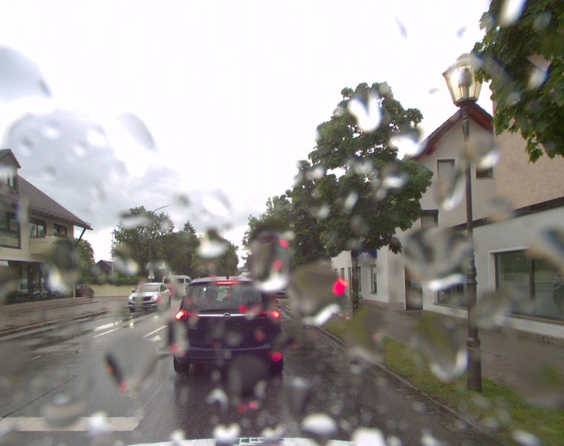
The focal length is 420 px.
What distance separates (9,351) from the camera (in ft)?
30.8

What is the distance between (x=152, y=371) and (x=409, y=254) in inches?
658

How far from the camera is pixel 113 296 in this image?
4391 cm

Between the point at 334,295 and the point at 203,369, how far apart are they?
101 feet

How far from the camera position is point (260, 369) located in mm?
6090

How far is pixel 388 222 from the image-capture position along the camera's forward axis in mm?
11413

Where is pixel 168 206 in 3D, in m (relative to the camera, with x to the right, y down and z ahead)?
(-13.37, -1.79, 48.35)

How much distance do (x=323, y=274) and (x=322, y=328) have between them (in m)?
31.0

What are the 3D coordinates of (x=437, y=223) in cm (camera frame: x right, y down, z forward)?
(733, 13, 2115)

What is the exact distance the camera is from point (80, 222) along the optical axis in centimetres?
3251

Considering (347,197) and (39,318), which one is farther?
(39,318)

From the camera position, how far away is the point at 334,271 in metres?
35.9

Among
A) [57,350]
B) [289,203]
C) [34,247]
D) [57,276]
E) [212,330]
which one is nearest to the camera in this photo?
[212,330]

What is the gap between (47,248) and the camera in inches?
1029

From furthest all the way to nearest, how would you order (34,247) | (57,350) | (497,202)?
(34,247), (497,202), (57,350)

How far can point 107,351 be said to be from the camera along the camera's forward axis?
29.6ft

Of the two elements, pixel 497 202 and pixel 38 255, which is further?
pixel 38 255

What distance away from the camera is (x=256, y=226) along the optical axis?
50.8m

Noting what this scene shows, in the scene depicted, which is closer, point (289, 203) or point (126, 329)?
point (126, 329)

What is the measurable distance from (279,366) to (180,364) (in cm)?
149

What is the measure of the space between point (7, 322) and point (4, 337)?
173 inches

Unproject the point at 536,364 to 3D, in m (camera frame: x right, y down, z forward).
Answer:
(4.14, 2.32, 7.10)

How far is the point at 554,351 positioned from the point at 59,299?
94.7 ft
